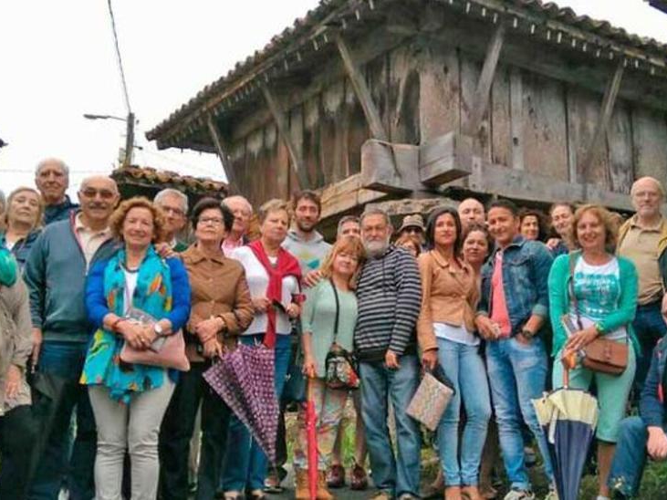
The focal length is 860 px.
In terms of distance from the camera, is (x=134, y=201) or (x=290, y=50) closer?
(x=134, y=201)

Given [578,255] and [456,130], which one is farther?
[456,130]

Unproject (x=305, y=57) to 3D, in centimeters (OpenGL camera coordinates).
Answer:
(-30, 205, -922)

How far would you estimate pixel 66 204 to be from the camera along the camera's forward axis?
17.6 ft

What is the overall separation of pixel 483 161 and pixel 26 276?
17.9 feet

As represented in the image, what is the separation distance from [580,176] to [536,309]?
16.5 ft

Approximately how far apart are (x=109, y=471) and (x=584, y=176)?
7.12 meters

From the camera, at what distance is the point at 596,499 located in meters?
5.01

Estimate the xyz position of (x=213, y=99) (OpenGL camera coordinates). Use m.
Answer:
(-1.52, 1.89, -10.85)

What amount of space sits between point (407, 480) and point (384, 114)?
4960 millimetres

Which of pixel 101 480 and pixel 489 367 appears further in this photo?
pixel 489 367

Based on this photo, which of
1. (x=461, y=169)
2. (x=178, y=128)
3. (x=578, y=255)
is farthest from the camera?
(x=178, y=128)

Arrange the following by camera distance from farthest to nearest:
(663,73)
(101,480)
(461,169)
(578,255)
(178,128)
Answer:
(178,128) > (663,73) > (461,169) > (578,255) > (101,480)

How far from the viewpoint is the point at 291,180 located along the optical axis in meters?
10.9

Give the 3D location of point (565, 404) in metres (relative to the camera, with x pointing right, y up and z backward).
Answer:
(1.24, -0.83, -4.64)

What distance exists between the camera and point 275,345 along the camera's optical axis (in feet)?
17.1

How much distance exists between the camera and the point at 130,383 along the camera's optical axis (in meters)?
4.25

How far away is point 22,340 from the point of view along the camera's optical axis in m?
4.17

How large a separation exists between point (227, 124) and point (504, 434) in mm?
7795

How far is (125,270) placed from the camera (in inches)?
177

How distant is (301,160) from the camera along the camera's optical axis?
34.1 feet

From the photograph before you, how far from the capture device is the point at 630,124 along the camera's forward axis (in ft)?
34.7

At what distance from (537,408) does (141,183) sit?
23.6 feet
